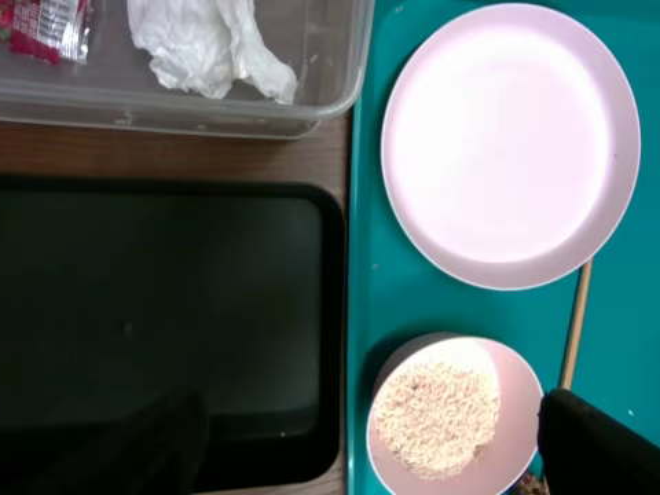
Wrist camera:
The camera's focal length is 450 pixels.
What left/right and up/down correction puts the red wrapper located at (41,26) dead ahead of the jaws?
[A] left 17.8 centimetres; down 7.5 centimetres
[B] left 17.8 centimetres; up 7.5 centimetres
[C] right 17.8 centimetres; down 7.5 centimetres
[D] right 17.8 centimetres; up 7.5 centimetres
B
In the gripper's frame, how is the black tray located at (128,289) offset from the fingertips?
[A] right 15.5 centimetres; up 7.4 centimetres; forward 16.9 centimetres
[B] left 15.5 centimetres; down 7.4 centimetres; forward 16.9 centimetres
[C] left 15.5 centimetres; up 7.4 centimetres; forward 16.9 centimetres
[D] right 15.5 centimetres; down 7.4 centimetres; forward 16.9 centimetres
B
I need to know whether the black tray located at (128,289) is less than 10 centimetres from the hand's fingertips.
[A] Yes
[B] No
B
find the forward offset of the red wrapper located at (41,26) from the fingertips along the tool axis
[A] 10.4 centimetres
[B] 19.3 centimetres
B
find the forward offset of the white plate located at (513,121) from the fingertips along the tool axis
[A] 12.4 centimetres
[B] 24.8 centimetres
B
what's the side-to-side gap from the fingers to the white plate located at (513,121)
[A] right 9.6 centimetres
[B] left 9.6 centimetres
A
